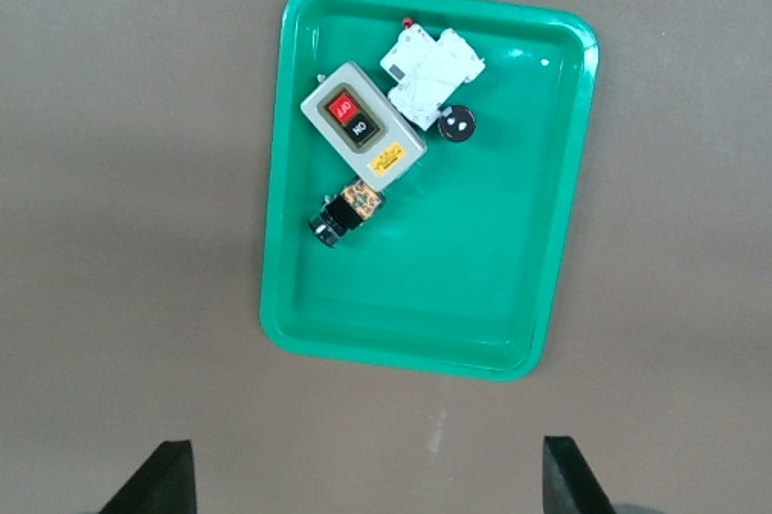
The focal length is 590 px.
the green tray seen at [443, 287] forward distance from tips along the approach axis (m) = 0.40
the green tray lateral side relative to the gripper = right
